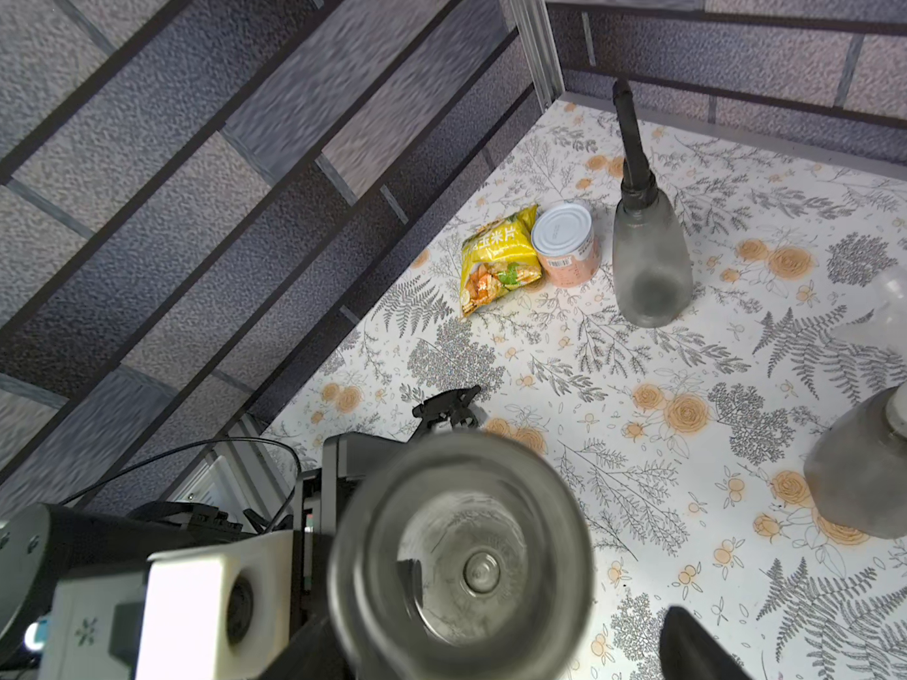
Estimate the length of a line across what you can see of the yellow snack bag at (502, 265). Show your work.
Physical size ≈ 9.7 cm
Edge pixels: (482, 226), (514, 289)
Apparent size = sqrt((514 - 482)^2 + (289 - 226)^2) = 71 px
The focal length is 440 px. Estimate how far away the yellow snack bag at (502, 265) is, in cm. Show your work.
Depth = focal length * physical size / apparent size = 440 * 9.7 / 71 = 60.1 cm
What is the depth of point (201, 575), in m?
0.117
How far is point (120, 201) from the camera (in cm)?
47.5
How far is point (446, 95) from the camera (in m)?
0.677
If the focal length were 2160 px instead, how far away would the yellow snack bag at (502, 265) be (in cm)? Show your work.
Depth = focal length * physical size / apparent size = 2160 * 9.7 / 71 = 295.1 cm
